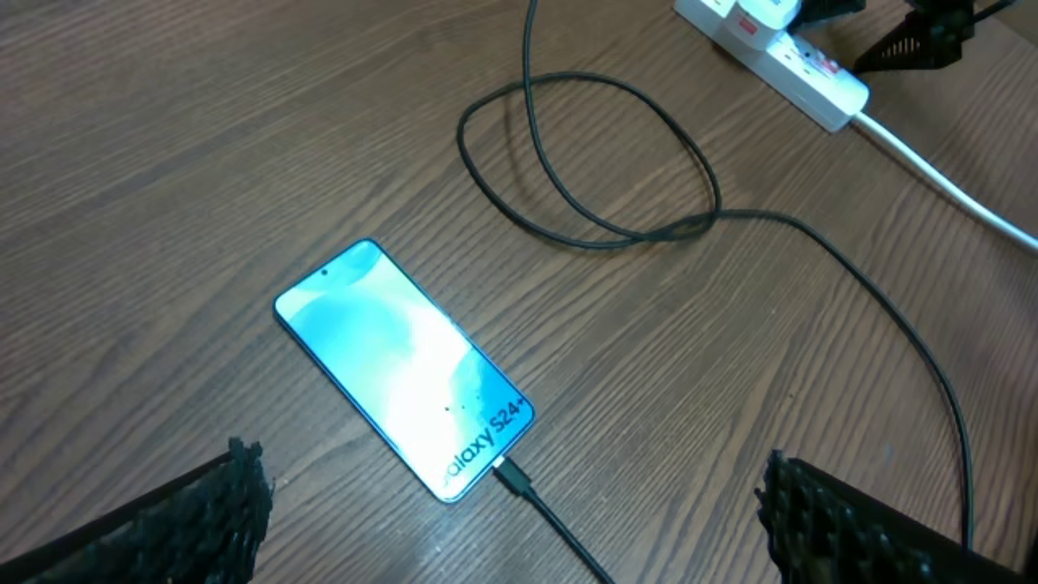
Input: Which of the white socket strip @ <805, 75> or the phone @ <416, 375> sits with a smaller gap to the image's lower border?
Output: The phone
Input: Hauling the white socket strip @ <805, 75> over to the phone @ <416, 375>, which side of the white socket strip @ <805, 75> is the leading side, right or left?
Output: Left
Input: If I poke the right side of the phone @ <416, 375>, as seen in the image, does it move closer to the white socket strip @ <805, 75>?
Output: No
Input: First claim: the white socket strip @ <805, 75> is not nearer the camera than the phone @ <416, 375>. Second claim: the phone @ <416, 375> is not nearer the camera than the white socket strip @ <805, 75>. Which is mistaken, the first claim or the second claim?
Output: The second claim
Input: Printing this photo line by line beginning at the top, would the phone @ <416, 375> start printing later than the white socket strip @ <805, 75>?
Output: Yes
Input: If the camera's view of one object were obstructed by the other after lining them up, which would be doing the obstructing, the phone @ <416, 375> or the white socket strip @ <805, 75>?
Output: The phone
